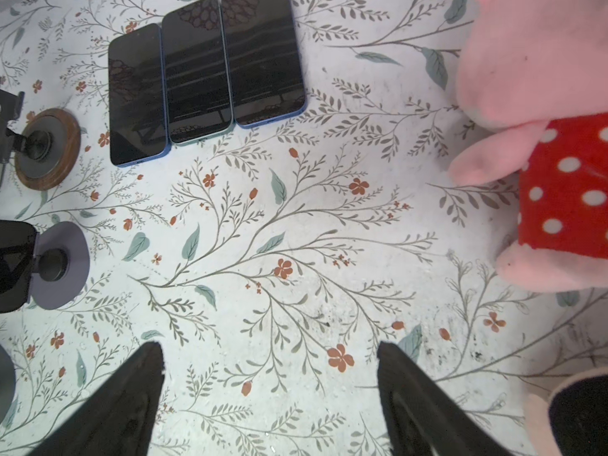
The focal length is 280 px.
Find the phone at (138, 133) in the image. Is the pink plush toy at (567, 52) to the right or left of it?
(A) right
(B) left
Answer:
(A) right
relative to the camera, is the pink plush toy farther or closer than the phone?
(A) closer
(B) farther
Answer:
(A) closer
down or up in the image to keep the gripper away from the pink plush toy?
(A) down
(B) up
Answer:
(A) down
In which vertical direction, as seen in the image, should the gripper move to get farther from the phone?
(A) down
(B) up
Answer:
(A) down
